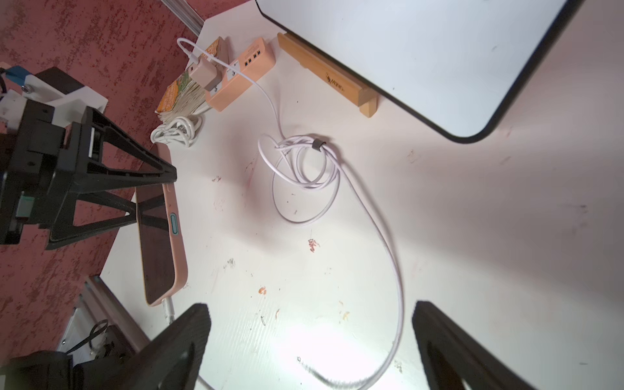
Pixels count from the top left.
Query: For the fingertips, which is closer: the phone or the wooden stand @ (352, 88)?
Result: the phone
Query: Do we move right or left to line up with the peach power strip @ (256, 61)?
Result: left
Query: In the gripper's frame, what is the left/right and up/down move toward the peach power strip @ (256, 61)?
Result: 98 mm to the left, 108 mm up
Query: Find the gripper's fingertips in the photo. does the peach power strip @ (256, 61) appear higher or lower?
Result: higher
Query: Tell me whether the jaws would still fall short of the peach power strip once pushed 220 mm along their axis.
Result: yes
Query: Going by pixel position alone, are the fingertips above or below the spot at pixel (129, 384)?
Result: above
